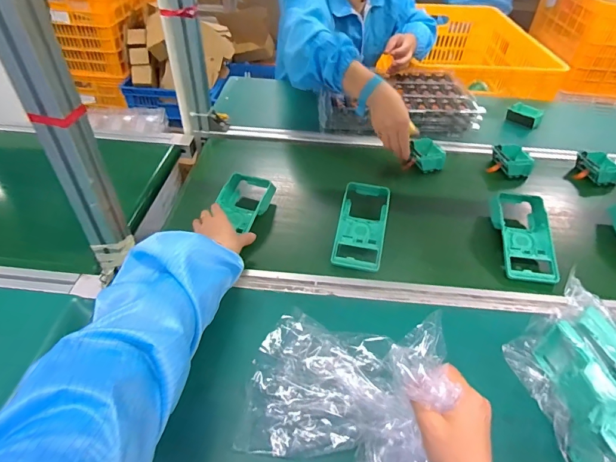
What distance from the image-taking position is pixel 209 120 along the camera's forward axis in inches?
35.77

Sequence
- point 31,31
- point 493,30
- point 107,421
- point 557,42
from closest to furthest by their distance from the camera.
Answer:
point 107,421 → point 31,31 → point 493,30 → point 557,42

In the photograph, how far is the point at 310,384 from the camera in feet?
1.51

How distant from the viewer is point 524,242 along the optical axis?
2.201ft

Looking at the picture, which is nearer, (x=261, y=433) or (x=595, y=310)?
(x=261, y=433)

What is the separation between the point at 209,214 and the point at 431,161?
0.48 m

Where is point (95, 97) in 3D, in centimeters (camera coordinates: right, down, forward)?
(-108.3, -67.9, 197.4)

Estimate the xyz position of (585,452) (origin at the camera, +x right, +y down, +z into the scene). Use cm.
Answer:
(30.8, 24.6, 43.0)

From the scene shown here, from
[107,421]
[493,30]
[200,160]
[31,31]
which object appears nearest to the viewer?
[107,421]

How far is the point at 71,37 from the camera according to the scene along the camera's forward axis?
1.75m

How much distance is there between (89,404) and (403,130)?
2.291 feet

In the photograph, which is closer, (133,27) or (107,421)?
(107,421)

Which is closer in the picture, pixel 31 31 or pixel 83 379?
pixel 83 379

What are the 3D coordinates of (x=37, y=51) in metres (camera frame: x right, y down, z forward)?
(-0.273, -0.181, 0.391)

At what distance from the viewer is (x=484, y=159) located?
2.909 feet

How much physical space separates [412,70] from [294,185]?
0.59 m

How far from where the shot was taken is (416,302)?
0.58 metres

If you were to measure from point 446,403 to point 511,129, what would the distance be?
2.866 feet

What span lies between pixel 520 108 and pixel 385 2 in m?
0.49

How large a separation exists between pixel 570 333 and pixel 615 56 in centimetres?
207.9

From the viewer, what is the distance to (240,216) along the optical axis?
2.319 feet

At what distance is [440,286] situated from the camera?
2.027ft

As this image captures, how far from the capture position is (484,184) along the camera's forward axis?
2.751 feet
